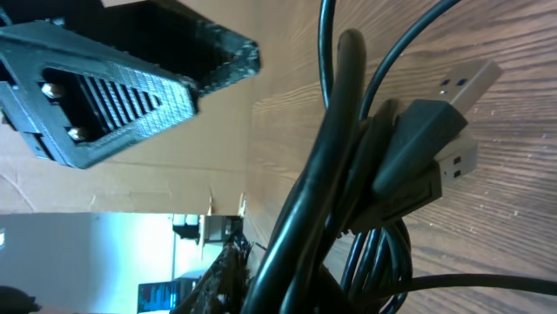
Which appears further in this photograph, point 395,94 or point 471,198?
point 395,94

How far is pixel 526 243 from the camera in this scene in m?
0.18

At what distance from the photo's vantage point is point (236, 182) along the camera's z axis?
937 millimetres

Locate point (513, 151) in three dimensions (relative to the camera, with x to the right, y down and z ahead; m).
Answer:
(0.158, -0.003, 0.186)

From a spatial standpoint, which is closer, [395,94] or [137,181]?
[395,94]

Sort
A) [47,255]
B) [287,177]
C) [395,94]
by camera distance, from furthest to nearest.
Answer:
[47,255], [287,177], [395,94]

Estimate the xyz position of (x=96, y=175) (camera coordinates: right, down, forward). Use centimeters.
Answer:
(-51.5, 5.8, 80.3)

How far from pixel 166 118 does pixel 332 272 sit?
34.4 centimetres

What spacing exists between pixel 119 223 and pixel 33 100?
122.56 inches

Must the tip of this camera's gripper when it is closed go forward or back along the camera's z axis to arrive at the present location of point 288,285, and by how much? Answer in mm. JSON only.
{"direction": "back", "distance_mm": 31}

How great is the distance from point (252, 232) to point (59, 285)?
2847 millimetres

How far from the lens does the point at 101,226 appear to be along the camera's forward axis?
2734mm

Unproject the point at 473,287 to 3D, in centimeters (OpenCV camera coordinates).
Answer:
(14.4, 9.7, 20.5)

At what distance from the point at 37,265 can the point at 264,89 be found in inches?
119.43

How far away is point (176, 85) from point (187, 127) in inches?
31.69

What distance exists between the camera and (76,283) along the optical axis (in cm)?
265.7

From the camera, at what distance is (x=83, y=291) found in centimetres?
267.4

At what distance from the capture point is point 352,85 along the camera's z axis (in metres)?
0.08

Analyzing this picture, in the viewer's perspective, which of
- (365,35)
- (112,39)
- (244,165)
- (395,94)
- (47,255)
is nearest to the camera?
(112,39)

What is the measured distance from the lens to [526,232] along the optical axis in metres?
0.18

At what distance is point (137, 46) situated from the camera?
0.547 ft

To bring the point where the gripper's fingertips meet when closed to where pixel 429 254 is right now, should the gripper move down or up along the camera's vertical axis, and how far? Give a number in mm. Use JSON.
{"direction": "down", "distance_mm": 50}

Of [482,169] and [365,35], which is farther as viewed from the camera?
[365,35]

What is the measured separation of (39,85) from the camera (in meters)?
0.12

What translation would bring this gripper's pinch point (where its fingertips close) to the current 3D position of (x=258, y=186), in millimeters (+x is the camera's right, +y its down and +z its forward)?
(-46, 48, 673)

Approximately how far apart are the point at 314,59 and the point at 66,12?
404mm

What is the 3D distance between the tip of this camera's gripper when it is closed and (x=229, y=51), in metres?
0.11
